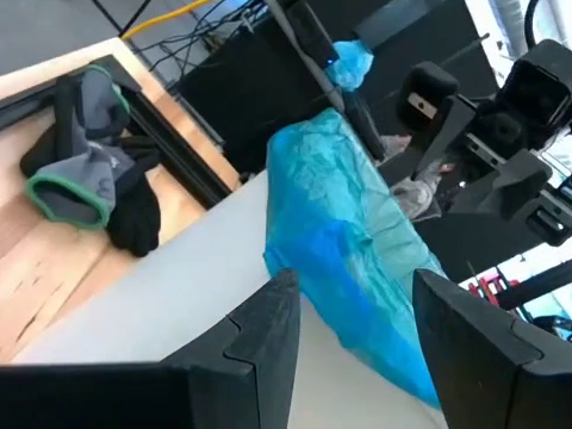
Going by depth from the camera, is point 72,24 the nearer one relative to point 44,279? no
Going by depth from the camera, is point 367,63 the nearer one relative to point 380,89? yes
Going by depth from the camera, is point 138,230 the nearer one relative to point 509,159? no
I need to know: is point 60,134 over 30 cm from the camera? yes
